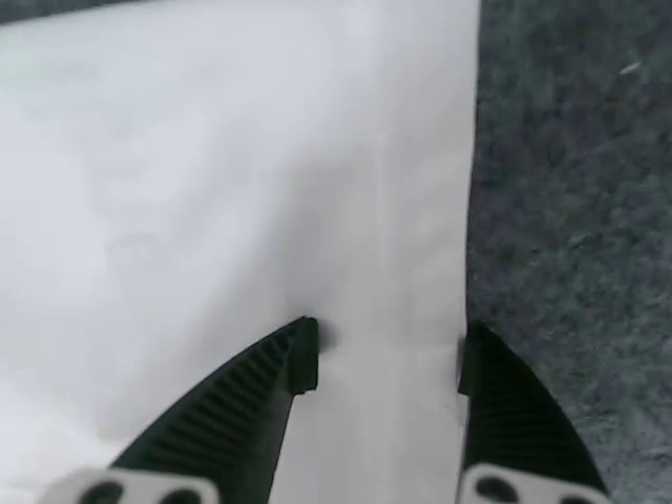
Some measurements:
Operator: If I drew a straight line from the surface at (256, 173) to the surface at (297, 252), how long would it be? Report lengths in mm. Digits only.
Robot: 23
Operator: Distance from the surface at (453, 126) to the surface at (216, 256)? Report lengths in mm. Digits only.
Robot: 69
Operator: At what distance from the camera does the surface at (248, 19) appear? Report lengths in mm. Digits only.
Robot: 96
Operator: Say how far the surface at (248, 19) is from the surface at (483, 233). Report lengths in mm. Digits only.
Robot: 68
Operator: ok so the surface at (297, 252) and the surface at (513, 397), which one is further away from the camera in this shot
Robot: surface at (297, 252)
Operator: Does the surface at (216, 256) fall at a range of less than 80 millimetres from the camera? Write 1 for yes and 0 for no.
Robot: 0
